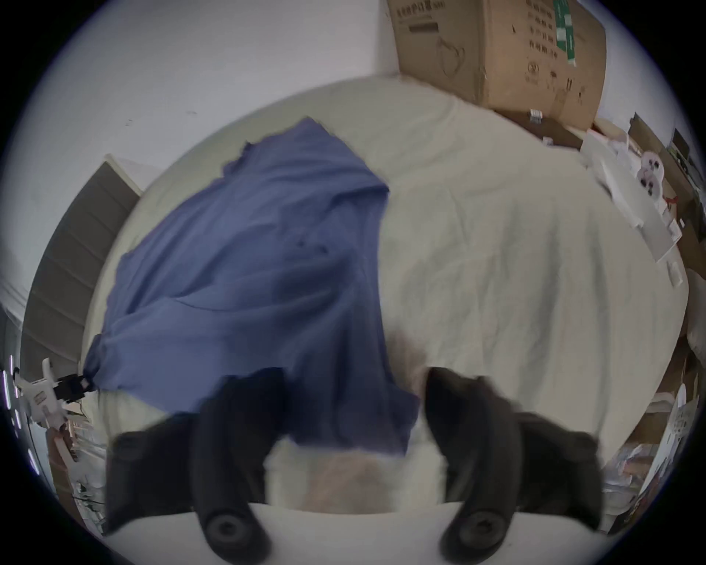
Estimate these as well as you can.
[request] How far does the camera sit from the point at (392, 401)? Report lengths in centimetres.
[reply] about 9.2 cm
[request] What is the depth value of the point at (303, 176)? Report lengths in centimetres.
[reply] about 22.4 cm
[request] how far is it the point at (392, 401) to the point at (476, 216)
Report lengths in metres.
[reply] about 0.167 m
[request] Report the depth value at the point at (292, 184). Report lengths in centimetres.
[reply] about 21.9 cm
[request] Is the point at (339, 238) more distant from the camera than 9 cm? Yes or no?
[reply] yes
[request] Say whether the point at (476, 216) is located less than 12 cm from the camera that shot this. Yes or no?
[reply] no
